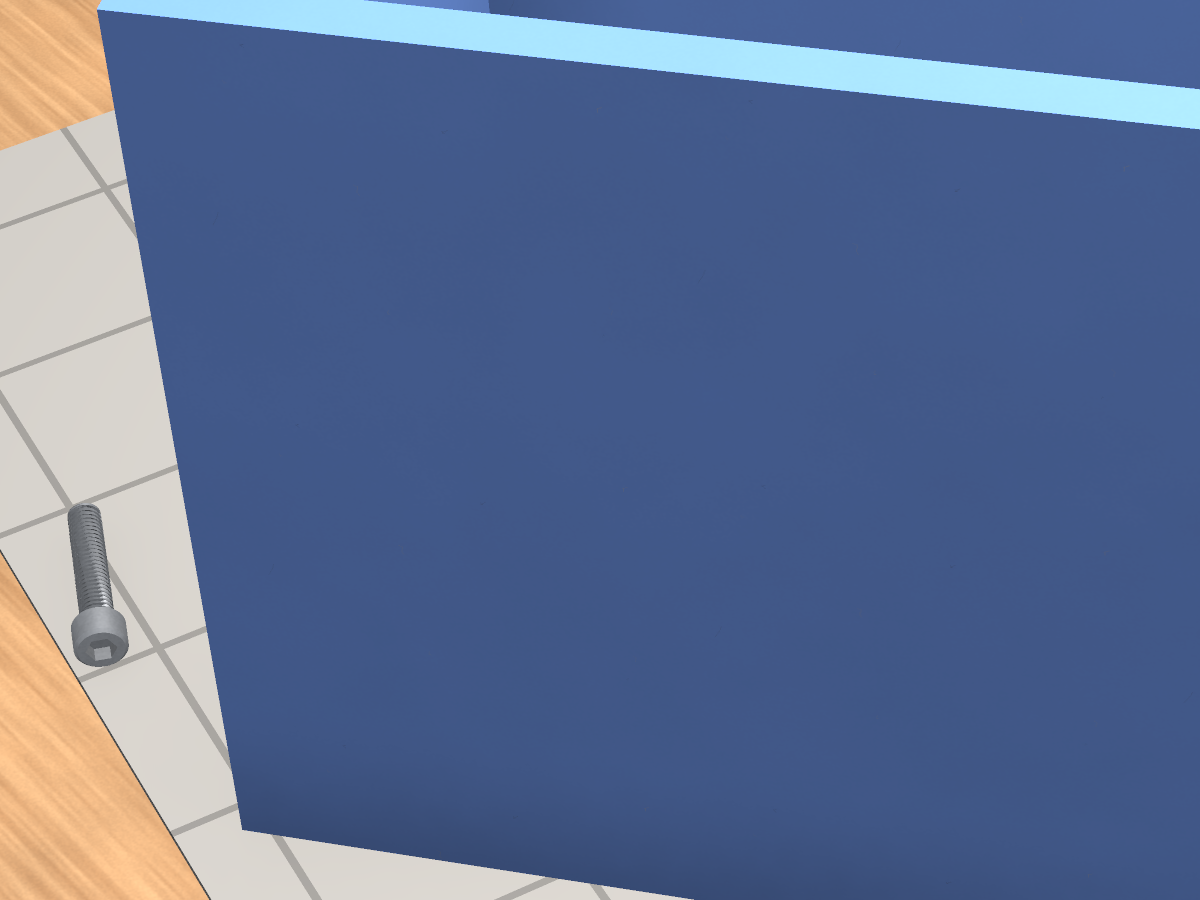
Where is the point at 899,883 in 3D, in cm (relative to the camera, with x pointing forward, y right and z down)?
(79.5, 6.1, 8.9)

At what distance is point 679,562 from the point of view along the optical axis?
0.746 metres

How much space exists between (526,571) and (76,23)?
350mm

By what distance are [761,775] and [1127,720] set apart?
0.260 feet

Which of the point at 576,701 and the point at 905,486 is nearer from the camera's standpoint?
the point at 905,486

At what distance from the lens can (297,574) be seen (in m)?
0.775

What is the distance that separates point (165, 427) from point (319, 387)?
20.0 cm

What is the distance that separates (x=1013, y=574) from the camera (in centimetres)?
72.6

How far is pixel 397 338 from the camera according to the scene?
723mm

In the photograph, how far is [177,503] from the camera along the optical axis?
35.86 inches

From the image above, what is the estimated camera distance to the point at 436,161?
69.0cm

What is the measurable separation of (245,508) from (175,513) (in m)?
0.146

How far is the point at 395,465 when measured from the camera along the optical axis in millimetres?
746

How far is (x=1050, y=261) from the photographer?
672mm

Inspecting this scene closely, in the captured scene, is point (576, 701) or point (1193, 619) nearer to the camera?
point (1193, 619)

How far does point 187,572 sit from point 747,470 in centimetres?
21.1

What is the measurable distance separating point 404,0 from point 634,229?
0.167m

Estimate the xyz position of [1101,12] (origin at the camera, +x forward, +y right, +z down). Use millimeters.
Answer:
(868, 112, -98)

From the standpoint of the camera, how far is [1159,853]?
770 millimetres

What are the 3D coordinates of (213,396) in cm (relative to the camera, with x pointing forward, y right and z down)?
(74.5, -7.4, -1.0)
